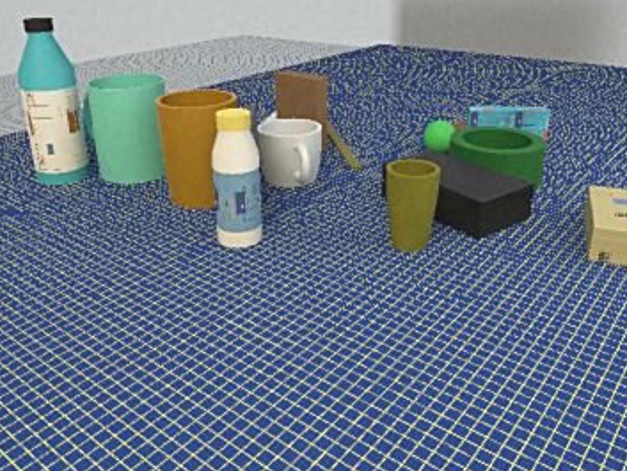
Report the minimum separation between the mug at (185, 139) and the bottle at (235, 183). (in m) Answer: 0.05
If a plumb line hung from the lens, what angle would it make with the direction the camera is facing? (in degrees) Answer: 64
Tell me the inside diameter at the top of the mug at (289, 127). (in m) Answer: 0.07
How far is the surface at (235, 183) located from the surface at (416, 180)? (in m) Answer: 0.16
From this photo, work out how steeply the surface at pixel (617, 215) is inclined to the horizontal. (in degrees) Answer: 0
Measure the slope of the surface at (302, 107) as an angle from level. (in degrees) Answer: 90
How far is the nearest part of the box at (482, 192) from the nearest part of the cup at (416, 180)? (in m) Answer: 0.03
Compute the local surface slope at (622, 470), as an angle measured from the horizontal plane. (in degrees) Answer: 0
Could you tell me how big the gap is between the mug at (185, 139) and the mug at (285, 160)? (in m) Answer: 0.03
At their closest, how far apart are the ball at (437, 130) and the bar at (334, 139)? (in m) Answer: 0.09
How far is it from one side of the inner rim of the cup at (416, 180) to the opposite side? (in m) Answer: 0.04
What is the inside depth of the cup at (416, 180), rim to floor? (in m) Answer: 0.07
